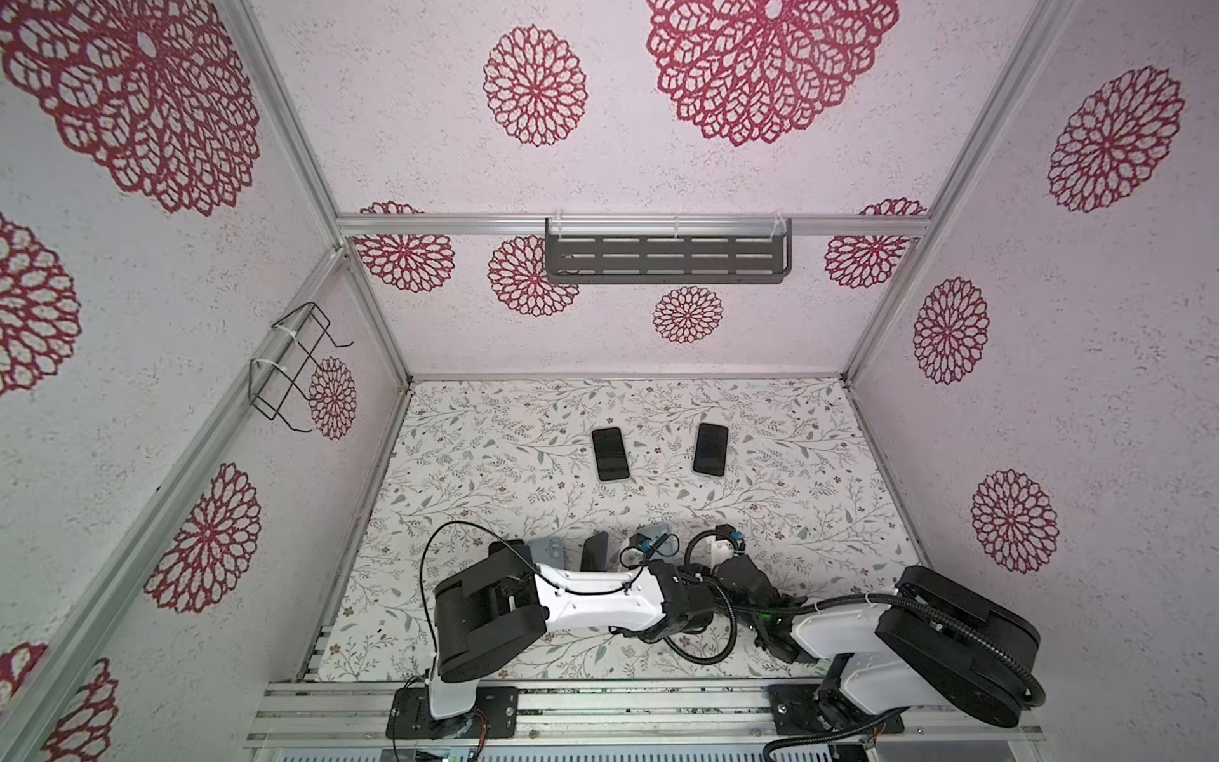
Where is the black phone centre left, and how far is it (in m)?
(611, 458), 1.069 m
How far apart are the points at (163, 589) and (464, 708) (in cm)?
41.1
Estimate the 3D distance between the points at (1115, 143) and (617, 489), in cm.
92.4
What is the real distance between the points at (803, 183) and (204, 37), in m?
0.966
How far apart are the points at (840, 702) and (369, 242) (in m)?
1.166
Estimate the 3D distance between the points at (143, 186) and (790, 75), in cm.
92.0
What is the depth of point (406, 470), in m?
1.057
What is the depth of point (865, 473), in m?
1.059
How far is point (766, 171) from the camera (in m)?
0.882
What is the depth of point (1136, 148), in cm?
60.5
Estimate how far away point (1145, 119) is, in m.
0.595
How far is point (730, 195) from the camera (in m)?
0.916
